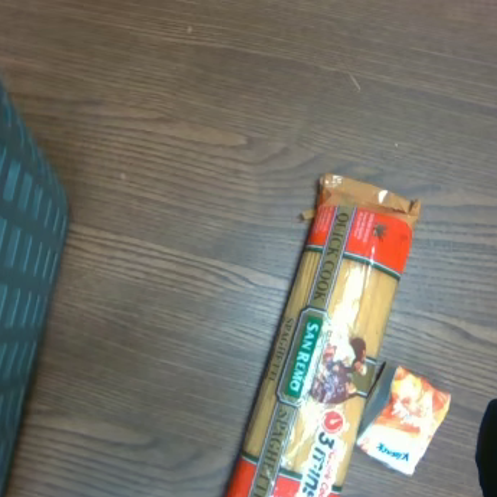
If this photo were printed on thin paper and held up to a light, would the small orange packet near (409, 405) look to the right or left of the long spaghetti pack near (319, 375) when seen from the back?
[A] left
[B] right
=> [A] left
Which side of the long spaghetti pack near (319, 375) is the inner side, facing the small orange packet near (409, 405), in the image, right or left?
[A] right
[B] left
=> [A] right
